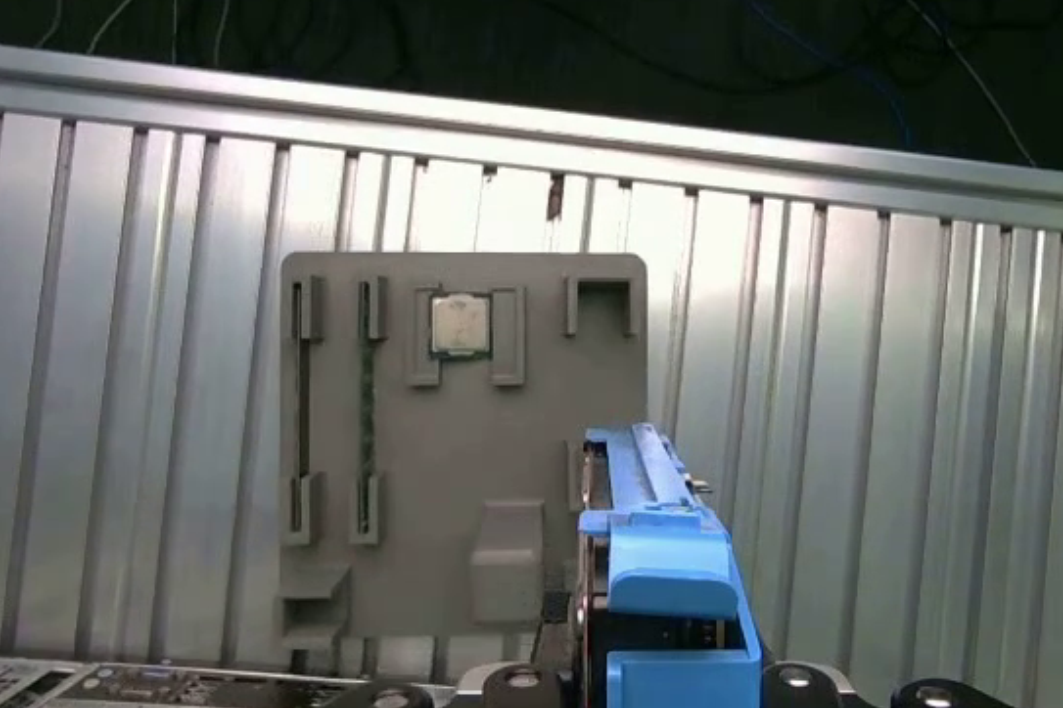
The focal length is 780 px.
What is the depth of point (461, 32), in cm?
127.5
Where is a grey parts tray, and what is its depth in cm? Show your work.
Position in the image: (447, 378)
Edges: (462, 255), (462, 632)
Size in pixels = 632 - 255 = 377 px
Physical size: about 21.4 cm
Depth = focal length * physical size / size in pixels = 780 * 21.4 / 377 = 44.3 cm
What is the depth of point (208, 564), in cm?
43.6
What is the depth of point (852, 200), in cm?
46.6
